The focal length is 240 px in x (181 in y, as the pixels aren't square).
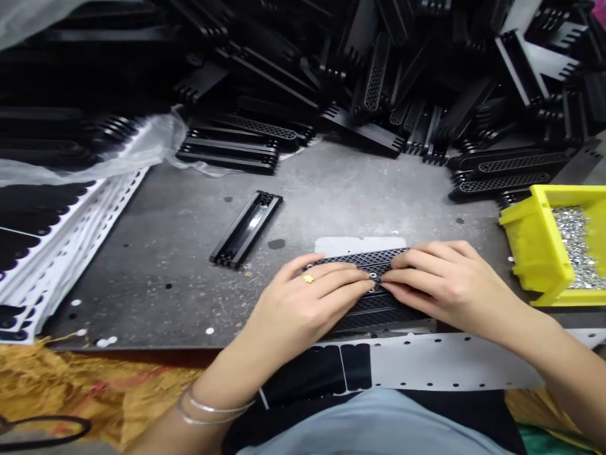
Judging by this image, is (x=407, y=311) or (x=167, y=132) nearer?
(x=407, y=311)

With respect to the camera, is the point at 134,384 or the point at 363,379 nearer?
the point at 363,379

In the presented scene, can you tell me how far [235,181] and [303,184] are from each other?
9.7 cm

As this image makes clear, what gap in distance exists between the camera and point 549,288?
0.22 m

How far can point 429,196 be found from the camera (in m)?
0.33

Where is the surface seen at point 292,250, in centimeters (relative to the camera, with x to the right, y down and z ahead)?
(-1.2, 4.0, 32.1)

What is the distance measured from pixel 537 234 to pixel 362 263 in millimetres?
208

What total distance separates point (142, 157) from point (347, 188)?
24.3 cm

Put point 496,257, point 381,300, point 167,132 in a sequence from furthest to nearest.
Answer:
1. point 167,132
2. point 496,257
3. point 381,300

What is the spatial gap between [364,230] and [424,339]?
0.601ft

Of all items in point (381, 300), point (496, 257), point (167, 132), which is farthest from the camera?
point (167, 132)

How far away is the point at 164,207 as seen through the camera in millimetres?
362

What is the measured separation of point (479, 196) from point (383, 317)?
269 millimetres

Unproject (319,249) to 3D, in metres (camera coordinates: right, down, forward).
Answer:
(0.023, 0.038, 0.316)

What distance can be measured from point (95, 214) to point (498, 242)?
1.714ft

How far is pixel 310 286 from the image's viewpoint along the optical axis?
21.3cm

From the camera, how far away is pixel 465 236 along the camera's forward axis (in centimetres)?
30.3

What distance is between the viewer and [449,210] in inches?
12.62

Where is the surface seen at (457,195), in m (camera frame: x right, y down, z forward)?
(0.227, -0.062, 0.326)

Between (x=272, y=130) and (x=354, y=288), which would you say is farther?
(x=272, y=130)

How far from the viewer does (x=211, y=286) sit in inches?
12.31

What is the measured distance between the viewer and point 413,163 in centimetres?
35.9

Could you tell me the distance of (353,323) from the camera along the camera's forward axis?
0.24m
